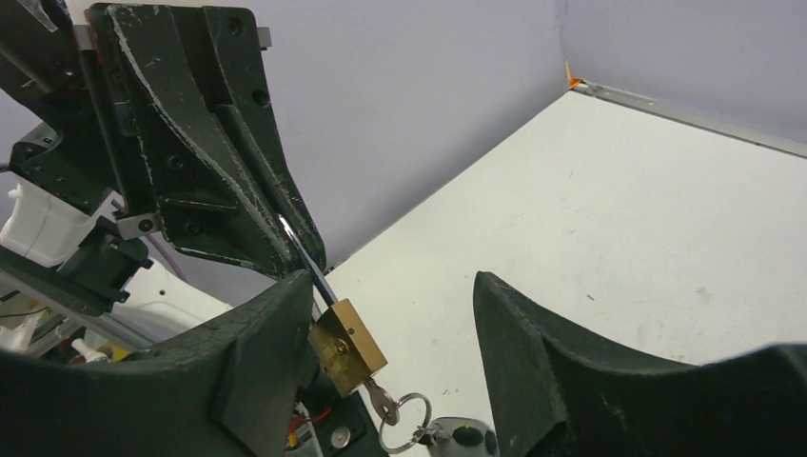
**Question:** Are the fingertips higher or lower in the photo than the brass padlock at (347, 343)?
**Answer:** Higher.

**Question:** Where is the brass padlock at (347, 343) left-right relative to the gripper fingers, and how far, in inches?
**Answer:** 0.6 inches to the left.

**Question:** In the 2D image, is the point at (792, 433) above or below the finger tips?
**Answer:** Below.

